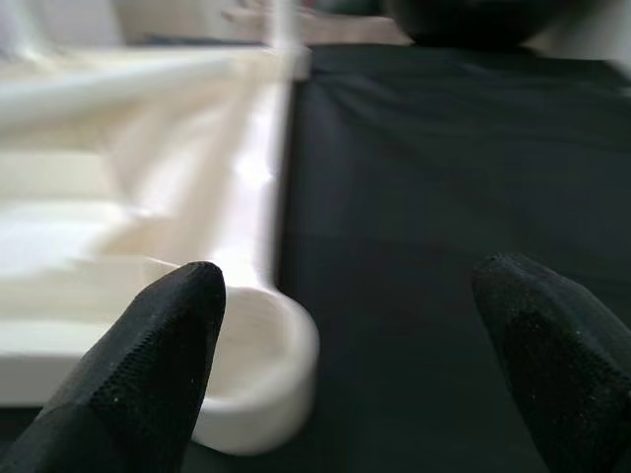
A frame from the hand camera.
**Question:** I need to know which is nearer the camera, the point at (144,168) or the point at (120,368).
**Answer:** the point at (120,368)

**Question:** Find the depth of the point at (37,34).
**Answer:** around 49.5 cm

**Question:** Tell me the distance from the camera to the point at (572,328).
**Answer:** around 6.5 cm

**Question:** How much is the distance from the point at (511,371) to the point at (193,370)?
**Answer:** around 6.7 cm

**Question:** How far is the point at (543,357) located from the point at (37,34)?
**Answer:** around 63.7 cm

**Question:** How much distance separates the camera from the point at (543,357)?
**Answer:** around 7.2 cm

